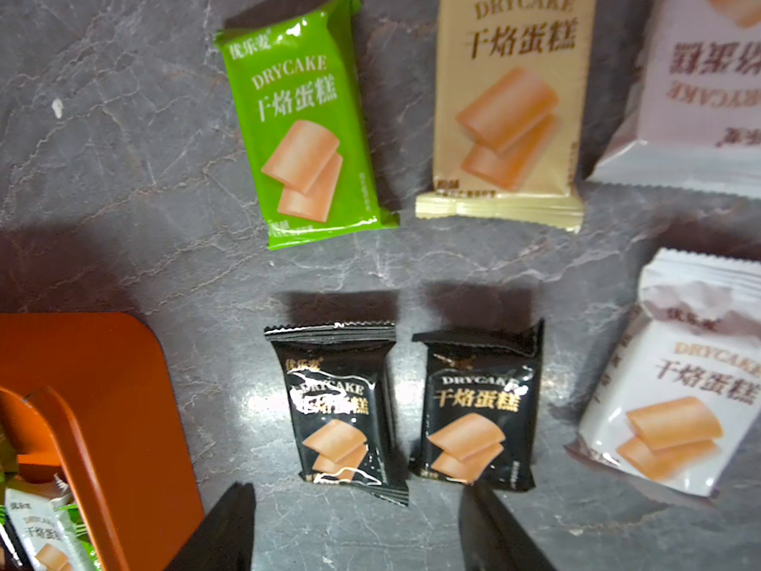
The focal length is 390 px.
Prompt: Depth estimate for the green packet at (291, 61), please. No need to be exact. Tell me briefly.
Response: Looks like 131 mm.

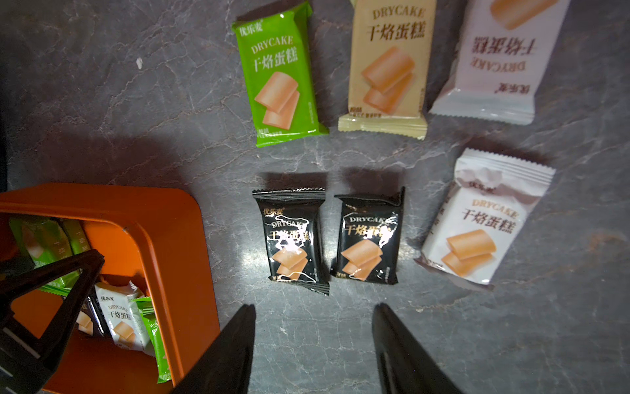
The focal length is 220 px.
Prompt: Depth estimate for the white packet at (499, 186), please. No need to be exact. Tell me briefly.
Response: Looks like 139 mm.

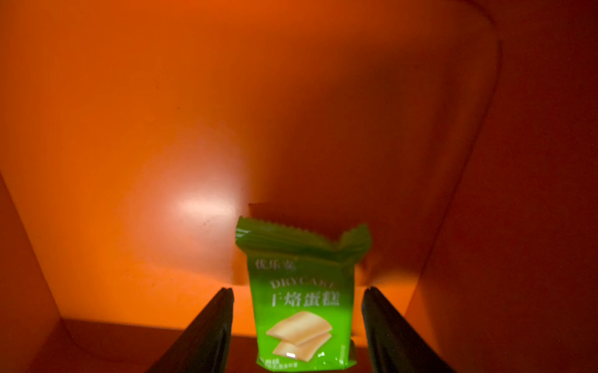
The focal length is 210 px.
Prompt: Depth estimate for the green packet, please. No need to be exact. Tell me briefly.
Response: Looks like 83 mm.

